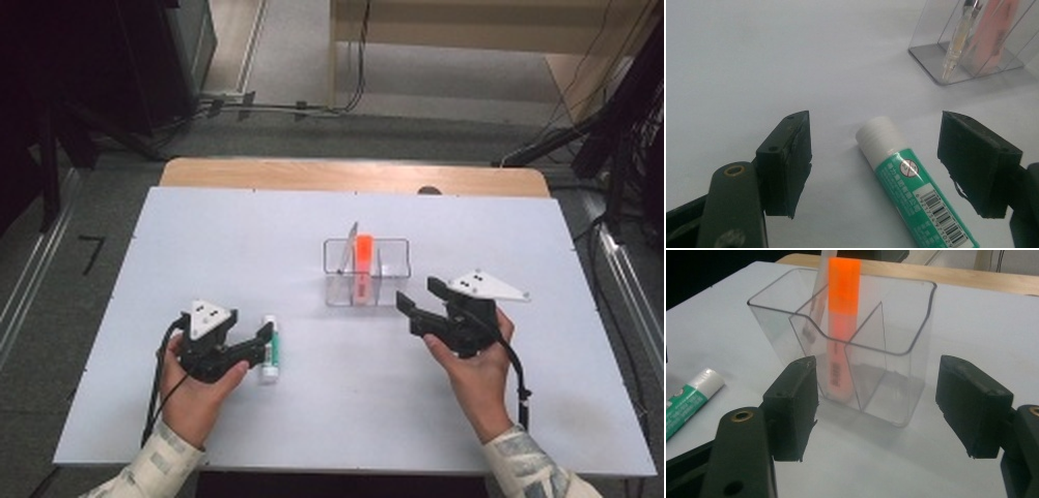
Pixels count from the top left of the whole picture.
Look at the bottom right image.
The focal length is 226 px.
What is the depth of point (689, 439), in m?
0.21
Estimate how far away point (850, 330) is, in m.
0.18
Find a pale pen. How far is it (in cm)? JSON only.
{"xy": [815, 307], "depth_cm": 17.3}
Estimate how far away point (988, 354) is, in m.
0.24
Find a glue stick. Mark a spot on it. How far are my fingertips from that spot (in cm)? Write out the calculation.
Where the fingertips would meet: pixel (879, 387), depth ~ 11.2 cm
Glue stick: pixel (681, 405), depth ~ 21.8 cm
Ahead = object depth - fingertip depth = 21.8 - 11.2 = 10.6 cm
Right of the fingertips ~ -18.4 cm
Down from the fingertips ~ 2.4 cm
Total distance = sqrt(ahead**2 + right**2 + down**2) = sqrt(10.6**2 + (-18.4)**2 + 2.4**2) = 21.4 cm
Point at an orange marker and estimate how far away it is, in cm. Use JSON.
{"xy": [842, 312], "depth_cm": 17.7}
